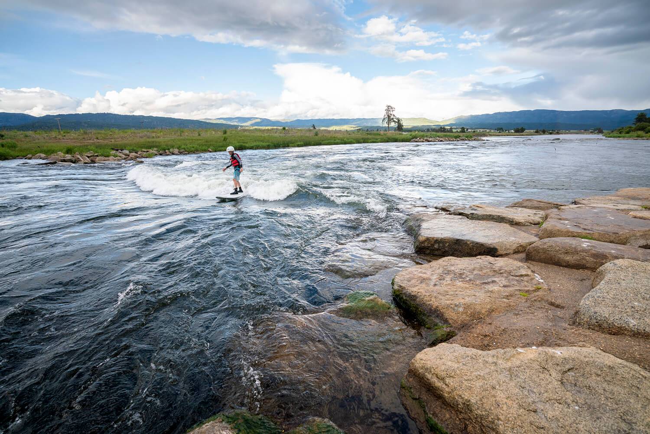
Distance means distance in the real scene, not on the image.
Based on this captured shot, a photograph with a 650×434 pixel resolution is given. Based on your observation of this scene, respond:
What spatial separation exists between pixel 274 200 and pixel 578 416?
1423 centimetres

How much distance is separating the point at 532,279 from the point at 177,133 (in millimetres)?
67212

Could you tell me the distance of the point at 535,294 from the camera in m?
4.70

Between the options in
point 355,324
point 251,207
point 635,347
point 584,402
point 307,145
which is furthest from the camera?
point 307,145

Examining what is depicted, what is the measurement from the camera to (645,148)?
3906 centimetres

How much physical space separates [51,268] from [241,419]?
23.6ft

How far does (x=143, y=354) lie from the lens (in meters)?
4.38

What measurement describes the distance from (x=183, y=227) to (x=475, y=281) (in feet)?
31.0

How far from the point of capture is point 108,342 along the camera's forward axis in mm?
4602

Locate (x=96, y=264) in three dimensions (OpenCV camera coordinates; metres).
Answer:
(-5.73, 1.19, 7.39)

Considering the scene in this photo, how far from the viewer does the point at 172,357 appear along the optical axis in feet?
14.2

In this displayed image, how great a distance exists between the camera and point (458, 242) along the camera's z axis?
23.6 feet

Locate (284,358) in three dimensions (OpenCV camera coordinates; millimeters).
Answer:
(-561, 1984, 4129)

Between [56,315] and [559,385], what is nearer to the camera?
[559,385]

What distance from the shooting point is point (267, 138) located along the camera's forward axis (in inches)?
2234

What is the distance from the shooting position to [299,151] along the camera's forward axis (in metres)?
43.9

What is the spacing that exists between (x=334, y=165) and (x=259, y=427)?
2578cm

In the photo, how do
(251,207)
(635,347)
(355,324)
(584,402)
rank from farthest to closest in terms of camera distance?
(251,207), (355,324), (635,347), (584,402)

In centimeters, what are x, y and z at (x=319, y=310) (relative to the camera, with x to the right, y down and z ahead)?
(-11, 172, 546)

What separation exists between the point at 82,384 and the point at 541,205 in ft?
45.6

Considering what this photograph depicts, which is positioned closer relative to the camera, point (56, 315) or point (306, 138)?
point (56, 315)

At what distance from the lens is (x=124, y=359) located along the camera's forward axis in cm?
426
